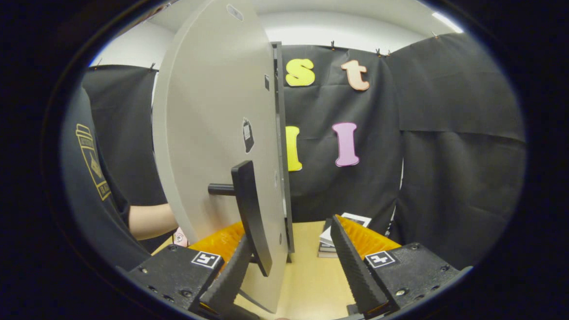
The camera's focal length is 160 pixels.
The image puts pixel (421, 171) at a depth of 68 cm.
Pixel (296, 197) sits 89 cm from the camera.
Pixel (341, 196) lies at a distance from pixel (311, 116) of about 57 cm.
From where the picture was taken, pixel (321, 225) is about 76 cm away.
